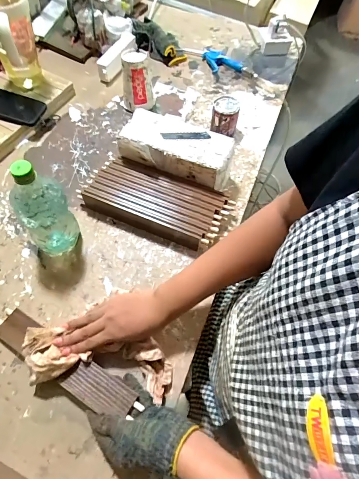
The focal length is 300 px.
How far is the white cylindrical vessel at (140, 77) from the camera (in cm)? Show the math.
Edges: (132, 50), (140, 107)
Real size ≈ 15.0 cm
Size in the image = √((140 - 132)² + (107 - 50)²) = 58 px
Depth = focal length · real size / size in the image = 300 · 15.0 / 58 = 77.6 cm
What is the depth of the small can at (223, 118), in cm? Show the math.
Edges: (228, 95), (220, 134)
Real size ≈ 9.9 cm
Size in the image = √((228 - 220)² + (134 - 95)²) = 40 px
Depth = focal length · real size / size in the image = 300 · 9.9 / 40 = 74.2 cm
